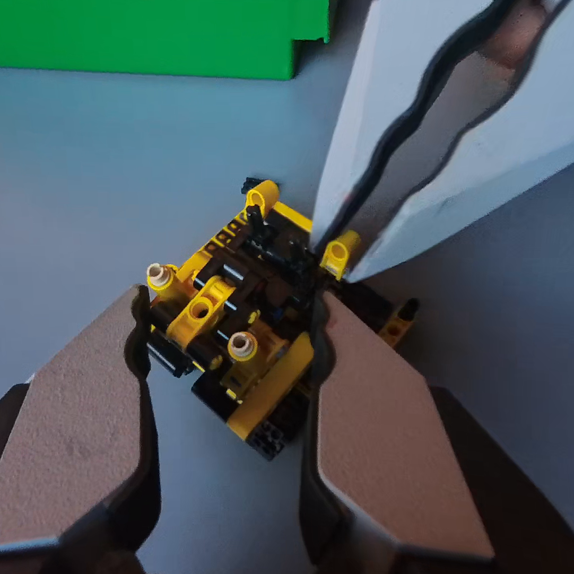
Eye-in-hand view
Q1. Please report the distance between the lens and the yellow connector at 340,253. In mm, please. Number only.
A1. 137

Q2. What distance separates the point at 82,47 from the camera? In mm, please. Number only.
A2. 231

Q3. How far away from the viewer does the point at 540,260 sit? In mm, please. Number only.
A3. 185

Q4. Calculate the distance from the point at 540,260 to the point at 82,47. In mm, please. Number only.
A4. 244

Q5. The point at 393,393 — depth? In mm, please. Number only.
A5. 91

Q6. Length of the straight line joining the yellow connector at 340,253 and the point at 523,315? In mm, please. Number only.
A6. 85

